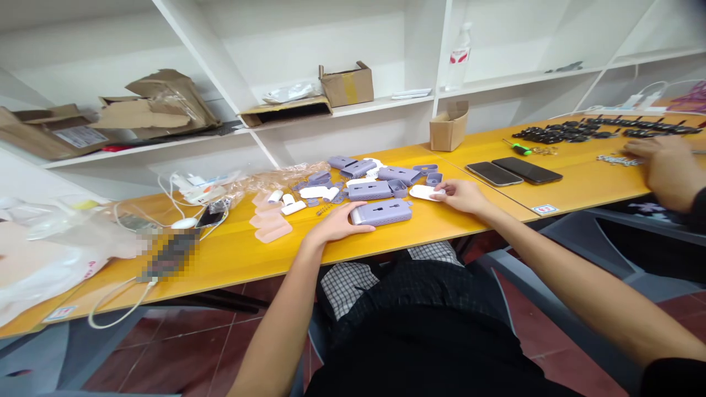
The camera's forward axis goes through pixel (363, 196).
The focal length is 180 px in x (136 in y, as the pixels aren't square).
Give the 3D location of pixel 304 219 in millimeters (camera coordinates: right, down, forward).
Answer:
(-157, 82, 472)

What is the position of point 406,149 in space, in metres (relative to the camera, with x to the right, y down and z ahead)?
(0.187, -0.269, 0.765)

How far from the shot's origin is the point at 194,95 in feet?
2.041

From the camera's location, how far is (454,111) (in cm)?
69.7

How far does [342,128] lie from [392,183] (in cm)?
73.7

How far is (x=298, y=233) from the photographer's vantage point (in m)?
0.435

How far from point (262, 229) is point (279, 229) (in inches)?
1.51

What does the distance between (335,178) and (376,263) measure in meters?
0.412

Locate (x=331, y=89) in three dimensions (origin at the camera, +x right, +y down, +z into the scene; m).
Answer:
(-0.130, -0.595, 0.736)

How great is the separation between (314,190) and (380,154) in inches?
14.54

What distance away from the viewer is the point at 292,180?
0.634 metres

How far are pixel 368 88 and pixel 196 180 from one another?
2.852 feet

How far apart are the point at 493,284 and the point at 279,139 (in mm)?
1147

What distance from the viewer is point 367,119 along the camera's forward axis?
1.015 meters

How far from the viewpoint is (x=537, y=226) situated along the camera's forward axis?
2.241ft

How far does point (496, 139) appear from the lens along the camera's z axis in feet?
2.412

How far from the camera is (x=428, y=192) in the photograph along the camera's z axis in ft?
1.495

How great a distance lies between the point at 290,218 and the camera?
0.482 meters
